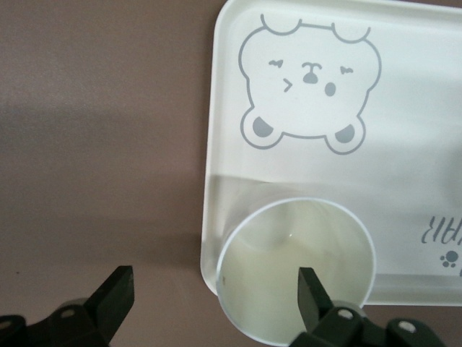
**Question:** Gust hitting the tray at 336,100 on its centre-facing side: would it move right or left in the photo?
**Answer:** right

**Question:** To group a napkin with the tray at 336,100, which side of the photo, right or left, should it be placed on?
**Answer:** right

**Question:** As the wrist camera sees it, which direction, left or right, takes the gripper away from contact with the cup?
**Answer:** left

